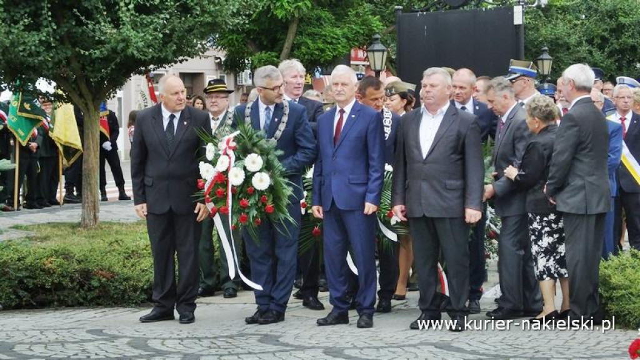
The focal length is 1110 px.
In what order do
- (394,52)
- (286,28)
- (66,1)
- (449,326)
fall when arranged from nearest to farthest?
(449,326), (66,1), (286,28), (394,52)

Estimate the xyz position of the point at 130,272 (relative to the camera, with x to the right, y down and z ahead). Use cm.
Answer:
(-176, 86, 1030)

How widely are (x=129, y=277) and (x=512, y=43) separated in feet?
21.7

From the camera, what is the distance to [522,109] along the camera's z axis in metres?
9.34

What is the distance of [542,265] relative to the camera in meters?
9.03

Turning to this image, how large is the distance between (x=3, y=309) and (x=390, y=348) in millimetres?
4105

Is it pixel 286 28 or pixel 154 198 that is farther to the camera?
pixel 286 28

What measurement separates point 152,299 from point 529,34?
3714 cm

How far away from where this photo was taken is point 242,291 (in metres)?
11.3

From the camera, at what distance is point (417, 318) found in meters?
9.33

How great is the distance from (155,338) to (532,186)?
3243 millimetres

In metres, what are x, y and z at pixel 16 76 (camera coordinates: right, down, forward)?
(-4.07, -1.39, 14.84)

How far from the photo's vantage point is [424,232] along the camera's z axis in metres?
8.98

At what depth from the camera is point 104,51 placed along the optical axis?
14312 millimetres

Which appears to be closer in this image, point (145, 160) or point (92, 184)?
point (145, 160)

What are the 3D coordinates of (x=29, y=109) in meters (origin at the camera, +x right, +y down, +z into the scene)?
(-4.76, -1.15, 18.08)

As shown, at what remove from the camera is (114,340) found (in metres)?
8.38

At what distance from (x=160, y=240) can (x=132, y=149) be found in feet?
2.64

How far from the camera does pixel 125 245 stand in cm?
1152

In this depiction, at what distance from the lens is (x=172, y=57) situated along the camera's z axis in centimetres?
1516

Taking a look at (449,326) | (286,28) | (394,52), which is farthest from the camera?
(394,52)

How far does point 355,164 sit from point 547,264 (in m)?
1.76

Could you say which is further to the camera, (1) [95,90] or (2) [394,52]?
(2) [394,52]
